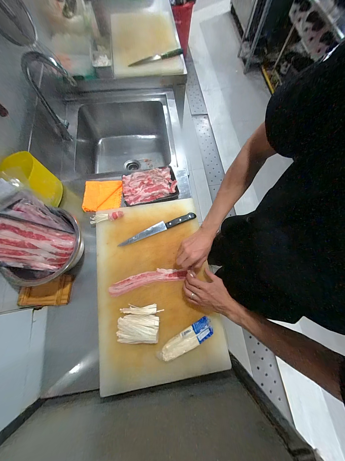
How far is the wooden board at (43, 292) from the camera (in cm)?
56.1
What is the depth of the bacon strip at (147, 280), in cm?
56.2
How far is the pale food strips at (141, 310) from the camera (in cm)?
53.2
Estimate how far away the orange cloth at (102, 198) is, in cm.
67.3
